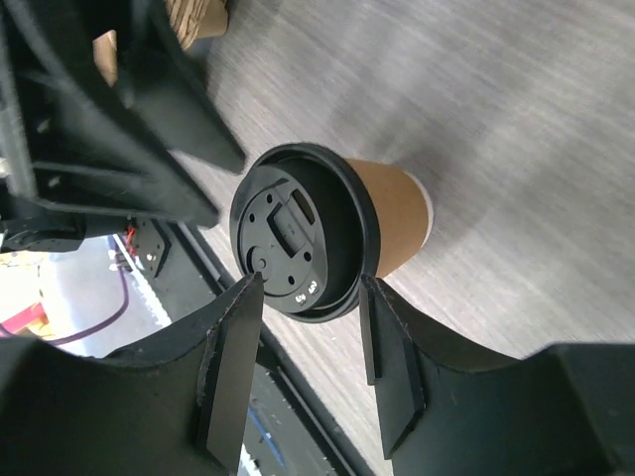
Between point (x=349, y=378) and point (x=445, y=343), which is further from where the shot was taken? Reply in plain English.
Point (x=349, y=378) is the farther one.

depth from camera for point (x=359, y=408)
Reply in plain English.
It's 306 millimetres away.

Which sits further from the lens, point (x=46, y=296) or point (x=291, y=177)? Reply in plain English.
Point (x=46, y=296) sits farther back.

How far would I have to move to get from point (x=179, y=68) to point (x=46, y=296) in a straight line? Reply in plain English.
906 millimetres

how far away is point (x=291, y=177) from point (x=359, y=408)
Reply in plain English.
It's about 218 millimetres.

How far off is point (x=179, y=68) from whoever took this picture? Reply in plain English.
191 millimetres or so.

